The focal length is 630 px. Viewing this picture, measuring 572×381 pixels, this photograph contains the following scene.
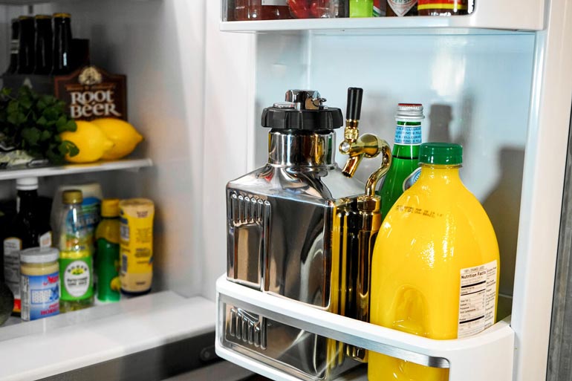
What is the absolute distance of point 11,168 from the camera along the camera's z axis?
1.29 m

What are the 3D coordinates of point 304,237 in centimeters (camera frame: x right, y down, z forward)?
(2, 6, 83)

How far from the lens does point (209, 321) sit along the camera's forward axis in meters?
1.26

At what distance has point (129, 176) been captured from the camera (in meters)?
1.59

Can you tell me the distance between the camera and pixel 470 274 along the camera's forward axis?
2.42 feet

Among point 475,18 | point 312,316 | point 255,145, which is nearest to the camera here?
point 475,18

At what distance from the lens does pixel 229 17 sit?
2.99 feet

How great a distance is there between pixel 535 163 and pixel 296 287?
34 cm

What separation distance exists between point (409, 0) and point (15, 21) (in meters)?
1.10

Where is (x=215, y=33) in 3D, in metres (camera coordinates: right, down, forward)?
(-0.14, -0.32, 1.29)

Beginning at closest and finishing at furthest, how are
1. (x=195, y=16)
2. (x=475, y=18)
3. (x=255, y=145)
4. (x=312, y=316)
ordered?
1. (x=475, y=18)
2. (x=312, y=316)
3. (x=255, y=145)
4. (x=195, y=16)

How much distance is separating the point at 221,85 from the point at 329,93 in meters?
0.29

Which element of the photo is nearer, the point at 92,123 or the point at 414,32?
the point at 414,32

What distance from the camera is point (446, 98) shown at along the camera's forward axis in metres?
0.93

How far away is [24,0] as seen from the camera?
1424 mm

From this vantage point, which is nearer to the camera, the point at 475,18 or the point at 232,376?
the point at 475,18

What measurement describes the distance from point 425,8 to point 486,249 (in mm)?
289

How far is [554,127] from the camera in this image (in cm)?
76

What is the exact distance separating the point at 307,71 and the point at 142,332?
0.57m

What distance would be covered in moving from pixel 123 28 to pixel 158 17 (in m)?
0.16

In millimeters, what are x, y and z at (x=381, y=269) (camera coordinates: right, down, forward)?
(119, 98, 792)

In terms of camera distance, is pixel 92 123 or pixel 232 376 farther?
pixel 92 123

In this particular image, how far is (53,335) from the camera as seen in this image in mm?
1167
